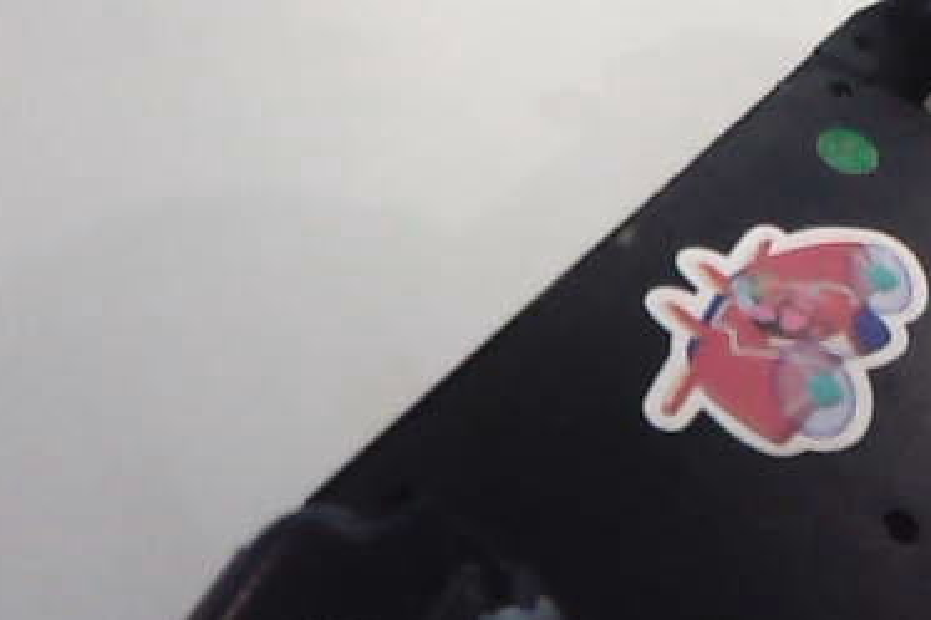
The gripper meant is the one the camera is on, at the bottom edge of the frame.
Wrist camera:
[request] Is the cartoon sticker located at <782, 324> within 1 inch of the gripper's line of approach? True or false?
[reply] false
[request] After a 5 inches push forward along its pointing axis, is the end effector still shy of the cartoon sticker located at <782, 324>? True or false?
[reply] false
